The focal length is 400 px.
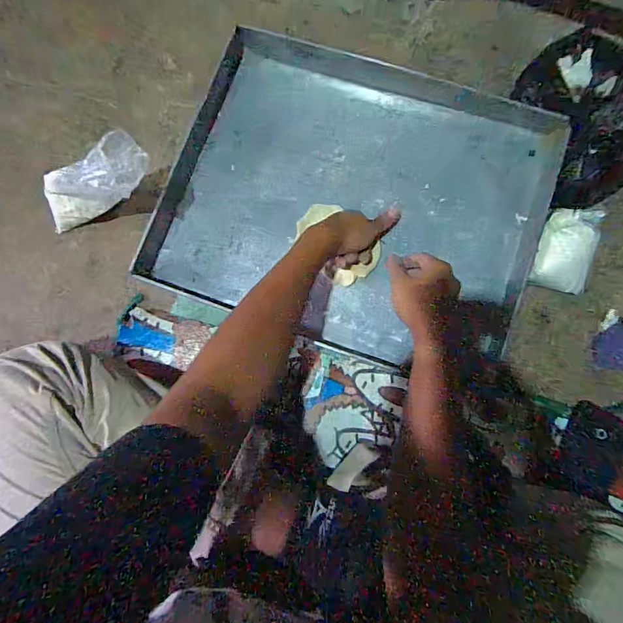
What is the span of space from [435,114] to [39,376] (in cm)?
63.0

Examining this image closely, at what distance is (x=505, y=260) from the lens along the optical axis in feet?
1.844

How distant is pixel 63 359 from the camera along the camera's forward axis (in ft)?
1.457

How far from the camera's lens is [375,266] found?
580 mm

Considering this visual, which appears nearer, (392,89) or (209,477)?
(209,477)

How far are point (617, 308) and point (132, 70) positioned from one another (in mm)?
825

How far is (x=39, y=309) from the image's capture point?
0.583m

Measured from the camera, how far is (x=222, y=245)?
0.603 meters

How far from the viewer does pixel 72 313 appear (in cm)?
60.4

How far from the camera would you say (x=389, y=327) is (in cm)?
57.7

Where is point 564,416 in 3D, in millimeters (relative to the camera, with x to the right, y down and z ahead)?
(343, 142, 546)

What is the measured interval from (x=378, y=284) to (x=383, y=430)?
0.668ft

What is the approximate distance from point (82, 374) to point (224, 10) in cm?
60.9

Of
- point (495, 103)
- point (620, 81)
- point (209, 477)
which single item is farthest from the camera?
point (495, 103)

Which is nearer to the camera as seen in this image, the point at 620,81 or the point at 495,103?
the point at 620,81

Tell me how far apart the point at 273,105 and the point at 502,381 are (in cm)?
52.7

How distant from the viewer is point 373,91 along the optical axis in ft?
2.032

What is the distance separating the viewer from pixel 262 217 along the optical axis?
2.007ft

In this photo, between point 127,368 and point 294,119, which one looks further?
point 294,119

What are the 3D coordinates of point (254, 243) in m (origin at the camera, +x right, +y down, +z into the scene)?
(-0.086, -0.102, 0.605)

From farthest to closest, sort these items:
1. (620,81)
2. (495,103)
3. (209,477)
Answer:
(495,103) > (620,81) > (209,477)

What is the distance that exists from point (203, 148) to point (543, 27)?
52.0 cm

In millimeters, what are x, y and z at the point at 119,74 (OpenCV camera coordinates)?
(-312, -384, 652)
